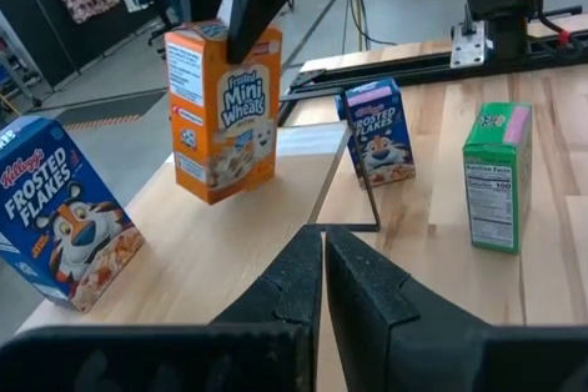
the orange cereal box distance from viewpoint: 27.9 cm
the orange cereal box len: 12.7 cm
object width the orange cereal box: 8.2 cm
